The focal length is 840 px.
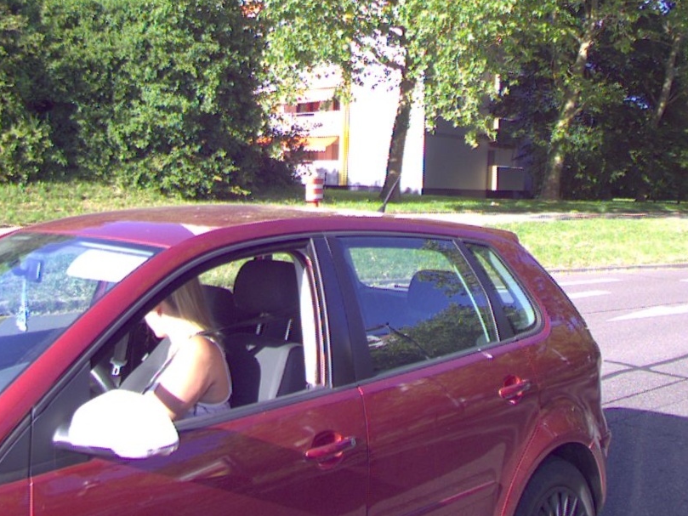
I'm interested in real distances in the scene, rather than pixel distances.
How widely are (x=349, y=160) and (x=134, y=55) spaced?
27.6 m

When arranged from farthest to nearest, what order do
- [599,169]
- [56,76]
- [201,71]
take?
[599,169], [201,71], [56,76]

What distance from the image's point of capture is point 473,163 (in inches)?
1943

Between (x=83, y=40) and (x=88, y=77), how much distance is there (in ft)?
3.41

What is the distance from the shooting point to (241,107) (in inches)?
945

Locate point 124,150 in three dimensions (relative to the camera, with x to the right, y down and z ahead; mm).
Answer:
(-5704, -2645, 21215)

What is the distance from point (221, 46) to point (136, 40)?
2911 mm

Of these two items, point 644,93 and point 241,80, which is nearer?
point 241,80

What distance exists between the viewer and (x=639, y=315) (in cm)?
1124

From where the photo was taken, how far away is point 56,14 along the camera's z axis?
2134 centimetres

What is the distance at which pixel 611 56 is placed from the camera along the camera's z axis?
133 ft

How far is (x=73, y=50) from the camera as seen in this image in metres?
20.9

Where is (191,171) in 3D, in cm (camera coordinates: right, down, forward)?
(-401, -218, 2169)

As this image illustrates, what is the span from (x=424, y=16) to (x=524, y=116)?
24.3m

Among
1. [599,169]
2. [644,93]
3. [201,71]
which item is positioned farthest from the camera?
[644,93]

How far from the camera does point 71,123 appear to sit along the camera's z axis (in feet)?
71.7

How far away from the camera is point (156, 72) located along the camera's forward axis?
70.1 ft

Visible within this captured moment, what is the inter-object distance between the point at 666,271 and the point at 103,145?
525 inches

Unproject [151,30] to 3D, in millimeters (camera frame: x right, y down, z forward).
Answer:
(-5076, -5770, 21458)

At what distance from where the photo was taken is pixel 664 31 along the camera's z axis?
3830 cm

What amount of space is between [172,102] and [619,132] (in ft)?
84.7

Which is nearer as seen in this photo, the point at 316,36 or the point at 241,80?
the point at 316,36

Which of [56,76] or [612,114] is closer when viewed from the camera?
[56,76]
